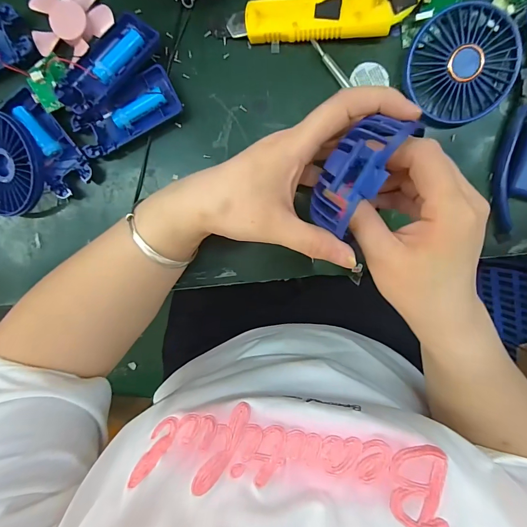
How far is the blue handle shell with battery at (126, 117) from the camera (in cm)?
29.3
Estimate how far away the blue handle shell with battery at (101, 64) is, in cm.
28.1
